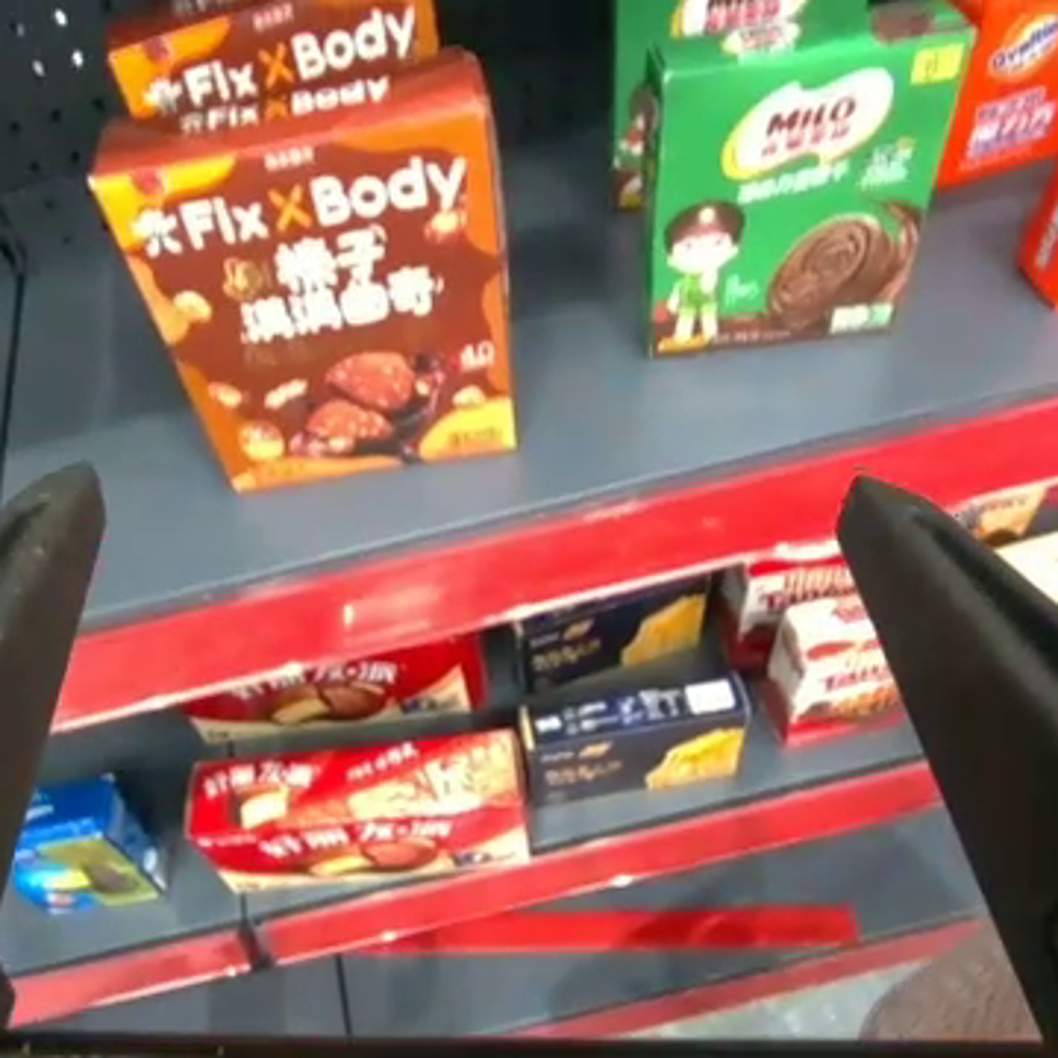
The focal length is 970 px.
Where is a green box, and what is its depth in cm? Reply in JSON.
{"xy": [803, 130], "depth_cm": 37.4}
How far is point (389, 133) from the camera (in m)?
0.32
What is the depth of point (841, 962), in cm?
108.0
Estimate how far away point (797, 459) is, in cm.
42.0
